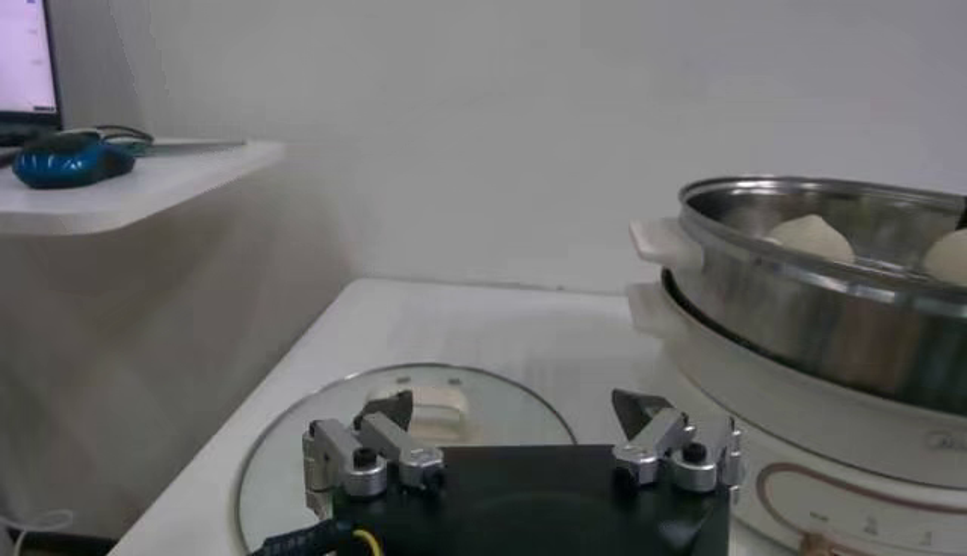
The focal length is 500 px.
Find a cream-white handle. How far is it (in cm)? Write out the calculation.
Position in the image: (667, 245)
Edge pixels: (633, 244), (698, 244)
Size in pixels = 698 - 633 = 65 px
Actual size ~ 4.6 cm
Distance from the camera = focal length * actual size / size in pixels = 500 * 4.6 / 65 = 35.4 cm
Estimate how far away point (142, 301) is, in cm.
83.2
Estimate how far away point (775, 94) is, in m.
0.62
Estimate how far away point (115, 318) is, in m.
0.85
